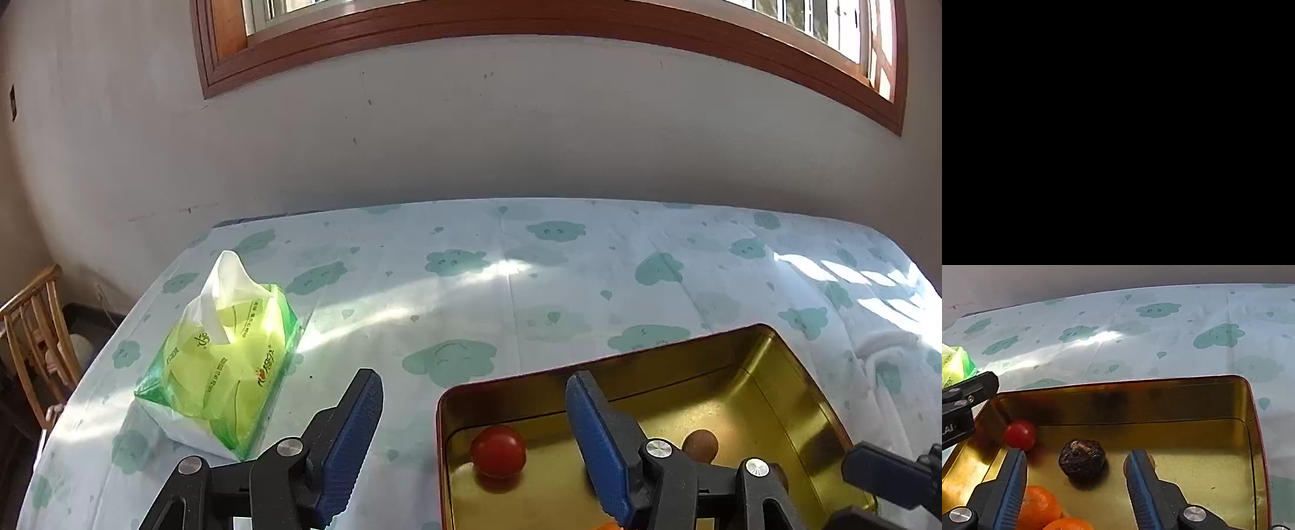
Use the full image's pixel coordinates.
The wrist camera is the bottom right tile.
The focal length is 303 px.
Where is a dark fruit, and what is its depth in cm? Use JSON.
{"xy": [1081, 457], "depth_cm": 23.1}
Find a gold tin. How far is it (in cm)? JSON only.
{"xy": [1256, 433], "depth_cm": 16.8}
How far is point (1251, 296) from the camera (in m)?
0.37
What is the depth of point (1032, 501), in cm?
20.1
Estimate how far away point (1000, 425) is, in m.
0.30
